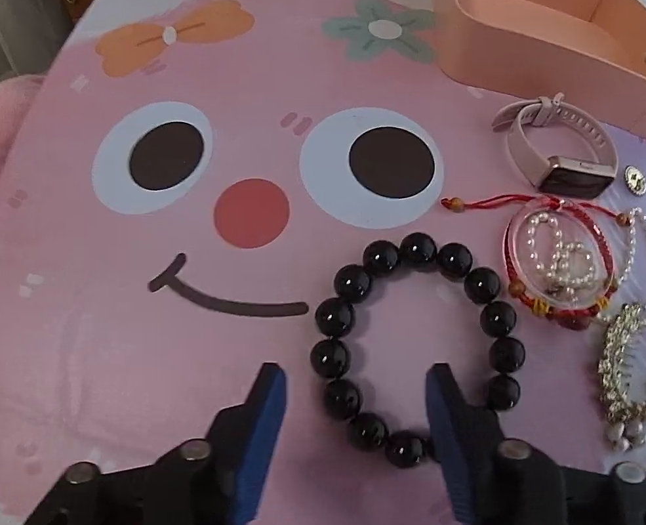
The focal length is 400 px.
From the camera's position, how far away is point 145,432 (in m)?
0.145

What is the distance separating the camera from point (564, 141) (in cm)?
19.7

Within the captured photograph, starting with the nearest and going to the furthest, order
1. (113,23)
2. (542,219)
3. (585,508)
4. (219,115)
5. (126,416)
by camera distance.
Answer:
1. (585,508)
2. (126,416)
3. (542,219)
4. (219,115)
5. (113,23)

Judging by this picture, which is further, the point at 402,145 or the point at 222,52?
the point at 222,52

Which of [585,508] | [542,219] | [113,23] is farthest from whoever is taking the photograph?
[113,23]

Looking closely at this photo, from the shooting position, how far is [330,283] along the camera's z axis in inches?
6.61

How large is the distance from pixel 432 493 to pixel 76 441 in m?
0.154

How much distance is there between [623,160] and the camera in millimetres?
196

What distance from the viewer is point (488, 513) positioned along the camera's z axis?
0.059 m

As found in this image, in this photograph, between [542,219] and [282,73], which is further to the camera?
[282,73]

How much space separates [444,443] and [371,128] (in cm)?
15.6

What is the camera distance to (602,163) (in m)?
0.189

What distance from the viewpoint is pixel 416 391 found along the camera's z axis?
0.152 metres

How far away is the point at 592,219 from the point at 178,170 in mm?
210

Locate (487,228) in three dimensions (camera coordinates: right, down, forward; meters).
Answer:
(0.077, -0.016, 0.177)

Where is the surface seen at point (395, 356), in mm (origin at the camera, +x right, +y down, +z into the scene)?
(29, 38, 157)

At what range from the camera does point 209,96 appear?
0.203 meters

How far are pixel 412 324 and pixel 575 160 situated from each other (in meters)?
0.114

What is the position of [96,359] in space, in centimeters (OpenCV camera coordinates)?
(-10.1, 4.2, 15.5)

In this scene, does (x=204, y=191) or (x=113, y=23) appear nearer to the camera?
(x=204, y=191)

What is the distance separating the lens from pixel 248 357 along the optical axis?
15.7 cm

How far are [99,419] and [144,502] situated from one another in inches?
4.29

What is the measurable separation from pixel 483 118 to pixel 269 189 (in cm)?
12.3
